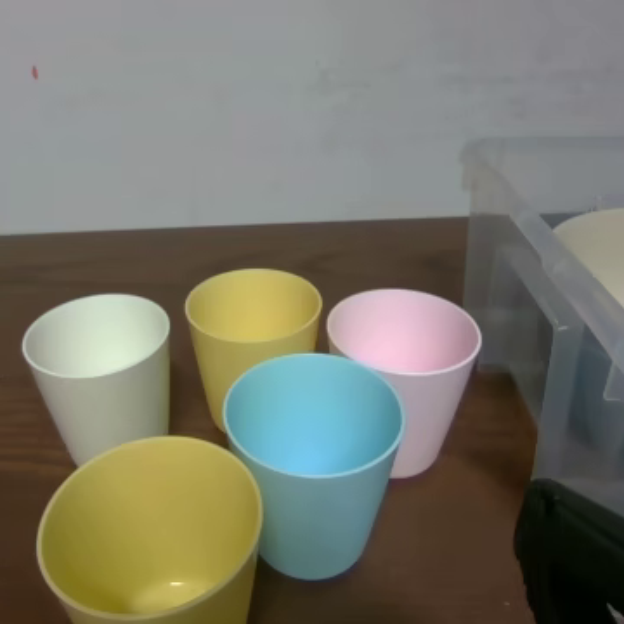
viewer distance to the light blue cup - 0.279 m
the light blue cup major axis length - 0.096 m
